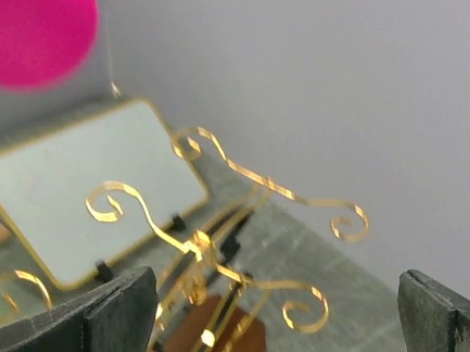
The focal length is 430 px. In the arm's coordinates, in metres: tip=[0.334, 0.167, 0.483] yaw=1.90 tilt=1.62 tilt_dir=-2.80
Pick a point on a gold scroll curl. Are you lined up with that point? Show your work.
Gold scroll curl: at (200, 244)
Going straight down, the gripper lands: below the picture
Gap right in the picture ≈ -0.041 m
Gap up in the picture ≈ 0.151 m
Picture right, in the arm's axes = (cos(yaw), sin(yaw)) = (cos(1.90), sin(1.90)) = (-0.323, 0.946)
Picture up, in the arm's axes = (-sin(yaw), cos(yaw)) = (-0.946, -0.323)
Move = gap right · picture right + gap up · picture up = -0.041 · (-0.323, 0.946) + 0.151 · (-0.946, -0.323) = (-0.130, -0.088) m
Target = tip + move = (0.334, 0.167) + (-0.130, -0.088) = (0.204, 0.079) m
Distance to move = √((-0.130)² + (-0.088)²) = 0.157 m
Lined up (within 0.02 m)? 0.157 ≥ 0.02, so no
